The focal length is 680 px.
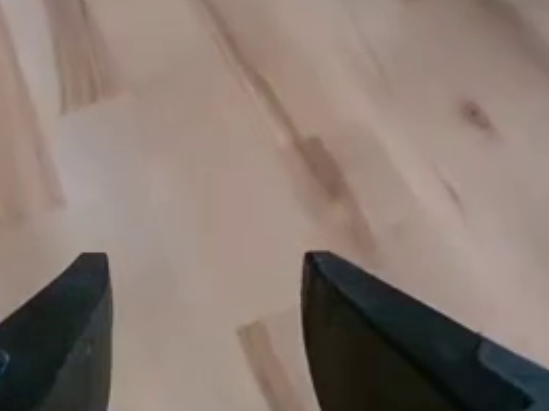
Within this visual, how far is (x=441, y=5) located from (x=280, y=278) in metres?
0.15

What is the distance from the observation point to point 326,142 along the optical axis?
0.966ft

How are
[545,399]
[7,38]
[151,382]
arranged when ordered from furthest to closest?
[7,38] > [151,382] > [545,399]

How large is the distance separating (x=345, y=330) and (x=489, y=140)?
218mm

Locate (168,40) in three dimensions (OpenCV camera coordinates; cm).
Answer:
(-5.3, -8.1, 32.7)

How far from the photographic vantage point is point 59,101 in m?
0.31

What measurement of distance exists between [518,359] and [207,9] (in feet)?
0.95

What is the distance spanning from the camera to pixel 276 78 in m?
0.31

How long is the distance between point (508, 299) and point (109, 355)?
194 millimetres

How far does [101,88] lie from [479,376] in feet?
0.90

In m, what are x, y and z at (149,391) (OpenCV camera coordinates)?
(-0.046, 0.067, 0.246)

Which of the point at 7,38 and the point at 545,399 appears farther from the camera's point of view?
the point at 7,38

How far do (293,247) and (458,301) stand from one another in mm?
62

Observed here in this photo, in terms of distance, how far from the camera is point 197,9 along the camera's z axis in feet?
1.10

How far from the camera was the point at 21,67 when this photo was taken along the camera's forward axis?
1.065ft

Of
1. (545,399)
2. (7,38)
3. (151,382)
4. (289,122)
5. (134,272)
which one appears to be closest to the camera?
(545,399)

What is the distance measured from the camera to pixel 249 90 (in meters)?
0.31

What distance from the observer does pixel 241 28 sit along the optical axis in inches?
12.93

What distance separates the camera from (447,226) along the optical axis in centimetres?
27.4

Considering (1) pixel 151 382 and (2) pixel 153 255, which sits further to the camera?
(2) pixel 153 255

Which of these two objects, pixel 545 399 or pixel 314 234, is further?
pixel 314 234

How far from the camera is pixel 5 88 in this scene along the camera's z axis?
12.53 inches

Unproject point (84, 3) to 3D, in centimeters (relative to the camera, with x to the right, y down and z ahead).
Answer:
(-10.0, -10.7, 34.3)
